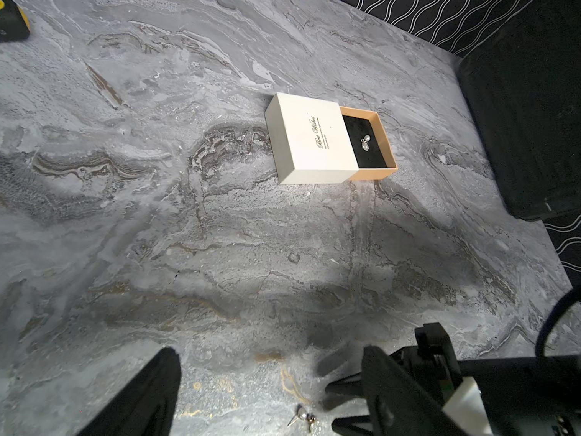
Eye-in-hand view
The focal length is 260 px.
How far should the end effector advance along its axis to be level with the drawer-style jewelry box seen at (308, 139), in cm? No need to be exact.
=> 23 cm
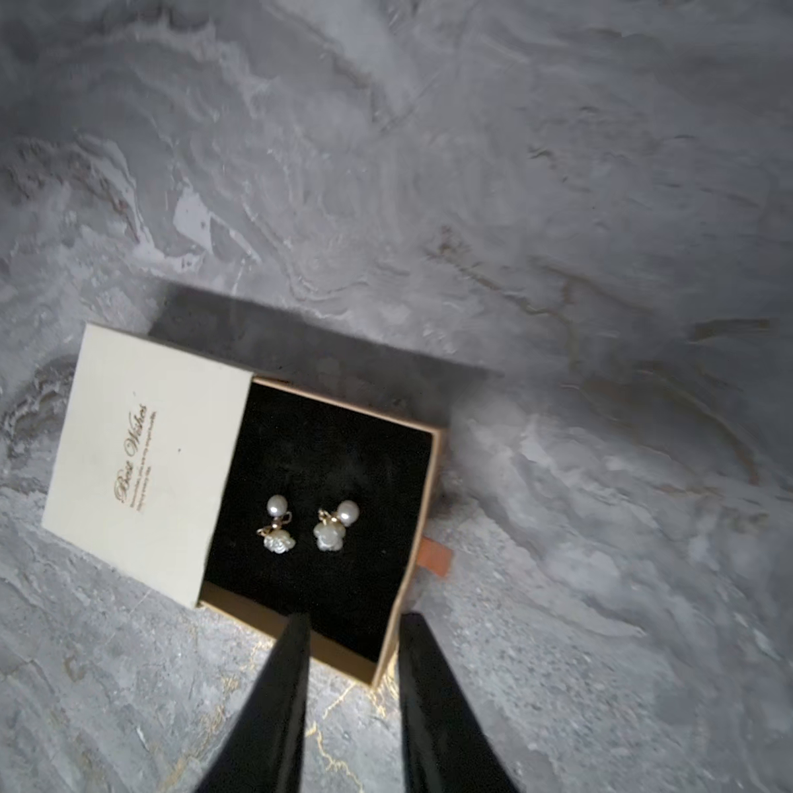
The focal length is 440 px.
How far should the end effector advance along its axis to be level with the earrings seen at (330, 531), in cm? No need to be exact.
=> 7 cm
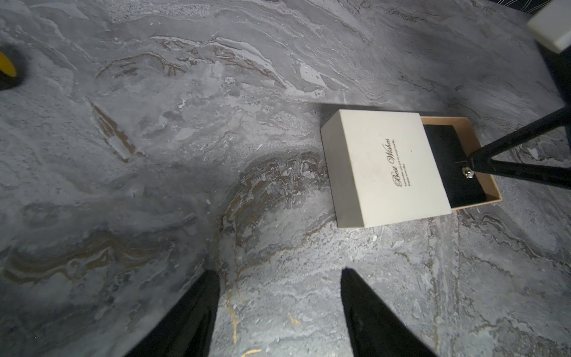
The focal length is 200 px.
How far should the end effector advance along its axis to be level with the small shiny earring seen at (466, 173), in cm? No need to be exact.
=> 12 cm
